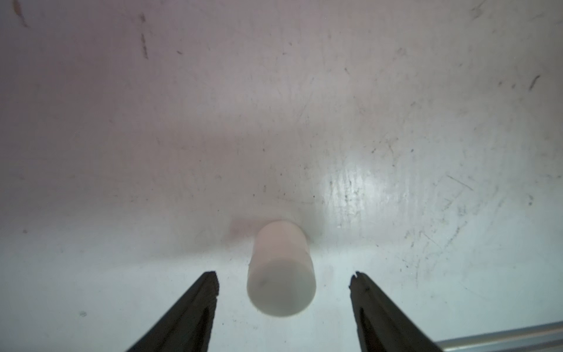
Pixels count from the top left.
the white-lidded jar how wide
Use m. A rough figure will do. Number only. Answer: 0.03
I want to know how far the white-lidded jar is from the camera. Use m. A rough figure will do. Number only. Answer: 0.09
